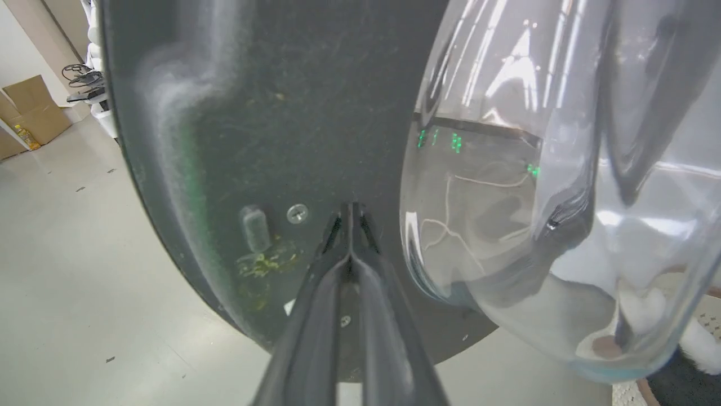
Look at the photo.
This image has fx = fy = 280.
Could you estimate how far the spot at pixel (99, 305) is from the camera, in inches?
23.2in.
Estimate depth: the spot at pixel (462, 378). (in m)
Approximately 0.487m.
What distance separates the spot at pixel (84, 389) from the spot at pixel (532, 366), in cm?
Around 85.0cm, point to point.
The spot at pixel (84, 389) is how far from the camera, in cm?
I'd say 50.2cm.
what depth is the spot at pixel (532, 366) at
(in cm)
Its depth is about 47.1cm.
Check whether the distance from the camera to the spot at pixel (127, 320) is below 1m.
Yes
